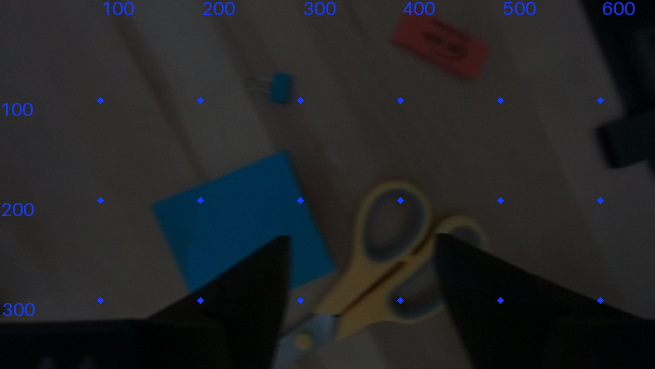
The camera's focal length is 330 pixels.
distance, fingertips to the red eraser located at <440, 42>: 4.6 inches.
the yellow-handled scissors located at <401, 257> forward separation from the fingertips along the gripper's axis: 2.1 inches.
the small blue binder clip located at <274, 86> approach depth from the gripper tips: 3.2 inches.
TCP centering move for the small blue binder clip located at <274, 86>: 1.5 inches to the left; 1.8 inches up.
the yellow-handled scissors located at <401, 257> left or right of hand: Right.
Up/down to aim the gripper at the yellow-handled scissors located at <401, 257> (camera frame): Down.
